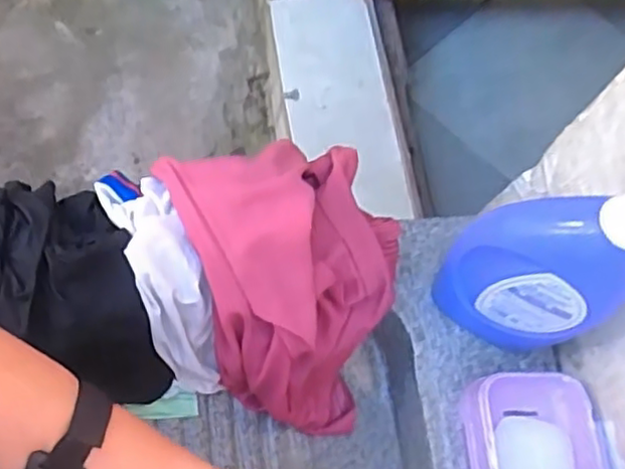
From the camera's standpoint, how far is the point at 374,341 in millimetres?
647

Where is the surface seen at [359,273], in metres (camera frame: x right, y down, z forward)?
(0.030, 0.031, 0.524)

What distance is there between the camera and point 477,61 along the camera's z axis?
167.8 cm

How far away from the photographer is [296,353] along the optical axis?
1.675 ft

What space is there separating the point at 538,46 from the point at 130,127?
0.884 meters

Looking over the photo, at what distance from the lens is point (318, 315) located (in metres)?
0.535

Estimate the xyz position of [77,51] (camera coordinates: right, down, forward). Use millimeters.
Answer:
(-580, -448, 1657)

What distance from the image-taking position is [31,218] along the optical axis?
1.528ft

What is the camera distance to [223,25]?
169.8 centimetres

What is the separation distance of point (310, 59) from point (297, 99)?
100 millimetres

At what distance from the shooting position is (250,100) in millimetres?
1634

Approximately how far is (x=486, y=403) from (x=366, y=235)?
15.4 cm

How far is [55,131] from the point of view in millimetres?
1462

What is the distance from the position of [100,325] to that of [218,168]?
150 mm

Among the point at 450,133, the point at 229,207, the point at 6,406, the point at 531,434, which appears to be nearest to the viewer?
the point at 6,406

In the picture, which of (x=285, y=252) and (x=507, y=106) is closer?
(x=285, y=252)

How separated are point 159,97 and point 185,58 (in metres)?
0.111

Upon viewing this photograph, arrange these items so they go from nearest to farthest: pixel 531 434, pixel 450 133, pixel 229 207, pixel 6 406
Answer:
pixel 6 406
pixel 229 207
pixel 531 434
pixel 450 133

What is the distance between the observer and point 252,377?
0.538m

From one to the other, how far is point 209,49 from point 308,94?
0.340 meters

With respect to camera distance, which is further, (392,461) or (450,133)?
(450,133)

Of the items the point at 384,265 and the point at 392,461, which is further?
the point at 392,461

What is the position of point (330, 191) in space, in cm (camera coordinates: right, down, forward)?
(0.8, -3.0, 53.8)
